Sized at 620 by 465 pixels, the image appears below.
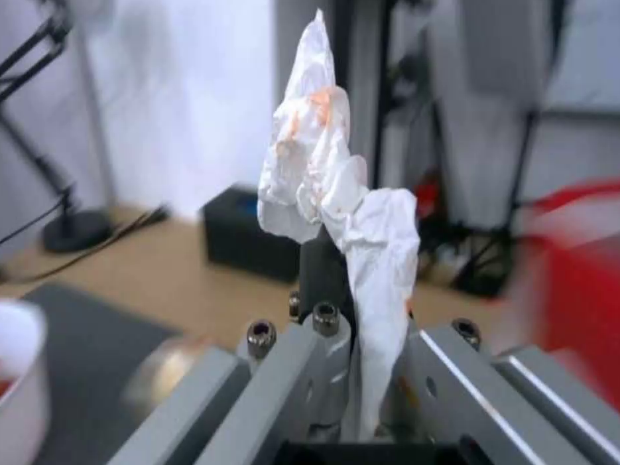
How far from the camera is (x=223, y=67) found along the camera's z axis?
2.231 ft

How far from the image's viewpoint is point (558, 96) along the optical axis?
7.160ft

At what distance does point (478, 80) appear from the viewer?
1.667m

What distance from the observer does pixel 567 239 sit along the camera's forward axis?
13.9 centimetres

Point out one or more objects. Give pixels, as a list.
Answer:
- white tissue wad [337, 180]

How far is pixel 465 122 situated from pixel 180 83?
2511mm

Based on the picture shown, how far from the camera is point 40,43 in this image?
0.633m

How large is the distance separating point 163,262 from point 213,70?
325mm

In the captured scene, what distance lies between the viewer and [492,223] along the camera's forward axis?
2764mm

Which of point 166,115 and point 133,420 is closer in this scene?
point 133,420

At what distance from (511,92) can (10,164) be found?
77.34 inches

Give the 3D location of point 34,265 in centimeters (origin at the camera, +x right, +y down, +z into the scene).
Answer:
(-56.7, 5.0, 66.2)

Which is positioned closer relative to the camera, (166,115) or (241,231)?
(241,231)

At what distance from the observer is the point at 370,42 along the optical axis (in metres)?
1.017

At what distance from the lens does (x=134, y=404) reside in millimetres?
378

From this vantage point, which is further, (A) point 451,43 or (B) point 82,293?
(A) point 451,43

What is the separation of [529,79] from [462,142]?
4.575 feet

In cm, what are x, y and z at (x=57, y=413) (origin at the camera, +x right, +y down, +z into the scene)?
(-31.8, 17.1, 40.5)
